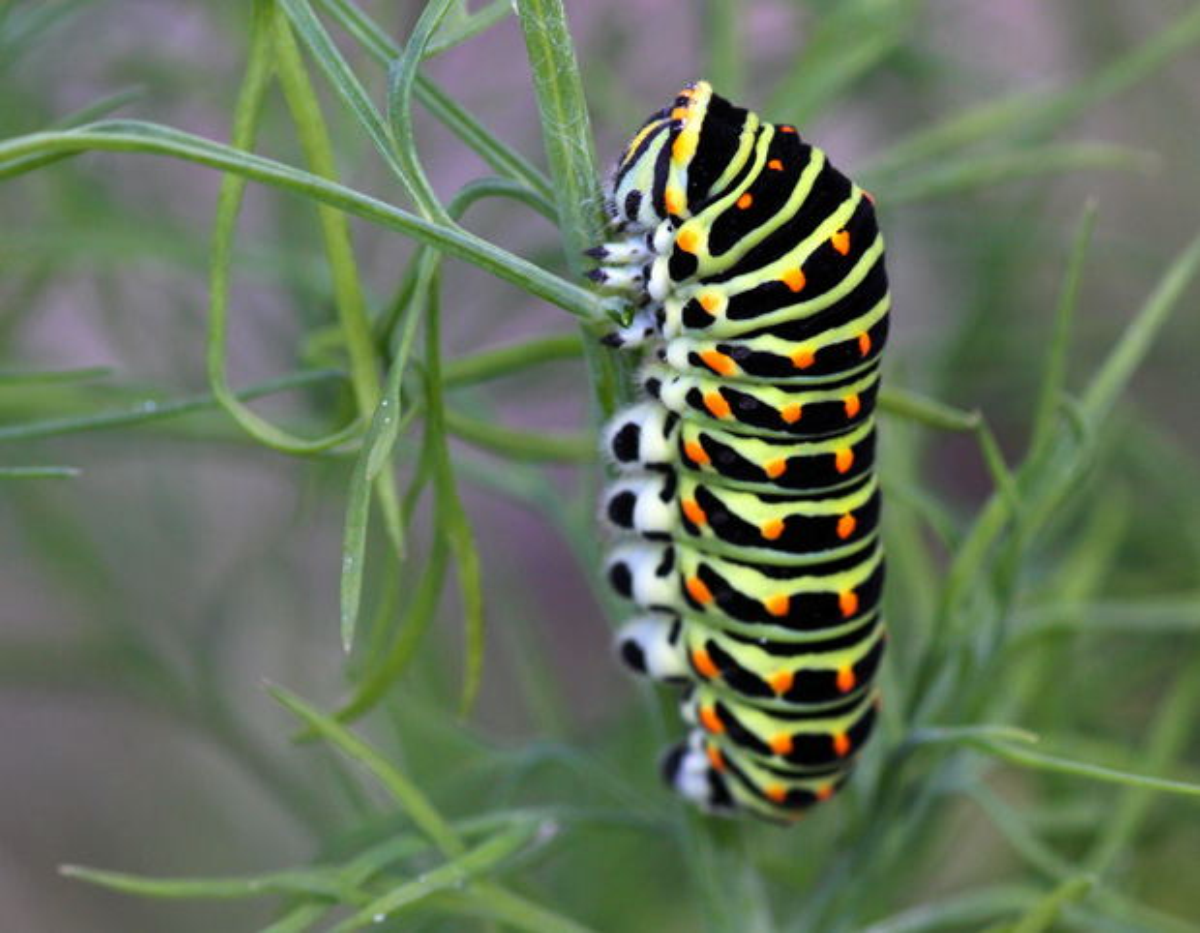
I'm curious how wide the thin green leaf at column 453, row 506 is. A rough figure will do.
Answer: 1 mm
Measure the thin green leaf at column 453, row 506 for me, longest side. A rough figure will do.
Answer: 21 mm
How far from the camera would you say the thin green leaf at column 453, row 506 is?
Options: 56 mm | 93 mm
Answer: 93 mm
